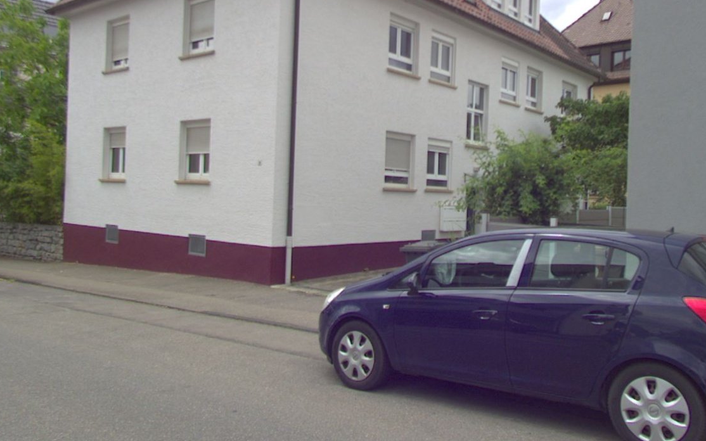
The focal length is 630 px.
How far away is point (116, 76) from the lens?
1704 cm

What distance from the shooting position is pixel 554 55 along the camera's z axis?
21227mm

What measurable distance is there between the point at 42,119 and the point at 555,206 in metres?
16.9

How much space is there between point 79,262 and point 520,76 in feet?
48.2

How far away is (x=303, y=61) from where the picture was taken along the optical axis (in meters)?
13.3

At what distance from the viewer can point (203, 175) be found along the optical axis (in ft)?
48.6

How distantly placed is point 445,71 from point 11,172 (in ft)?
45.1

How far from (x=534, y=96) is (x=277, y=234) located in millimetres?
12724

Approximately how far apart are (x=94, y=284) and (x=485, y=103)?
470 inches

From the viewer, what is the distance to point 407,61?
1627cm

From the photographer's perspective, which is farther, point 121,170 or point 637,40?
point 121,170

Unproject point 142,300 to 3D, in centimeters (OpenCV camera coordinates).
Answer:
(-378, 140, 1166)

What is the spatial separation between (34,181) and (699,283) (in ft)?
65.9

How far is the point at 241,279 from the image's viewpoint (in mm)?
13542

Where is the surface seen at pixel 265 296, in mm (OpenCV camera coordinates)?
(-1609, 1365, 11907)

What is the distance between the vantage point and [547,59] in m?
21.7

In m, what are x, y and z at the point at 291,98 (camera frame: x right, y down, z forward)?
(-1.26, -2.45, 13.02)

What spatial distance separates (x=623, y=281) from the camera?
4.10 m

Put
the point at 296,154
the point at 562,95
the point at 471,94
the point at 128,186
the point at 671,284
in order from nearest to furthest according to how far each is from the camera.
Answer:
the point at 671,284
the point at 296,154
the point at 128,186
the point at 471,94
the point at 562,95

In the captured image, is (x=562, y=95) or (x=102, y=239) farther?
(x=562, y=95)

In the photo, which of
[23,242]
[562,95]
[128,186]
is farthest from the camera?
[562,95]

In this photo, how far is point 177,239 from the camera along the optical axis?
49.9ft

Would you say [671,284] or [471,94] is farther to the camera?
[471,94]
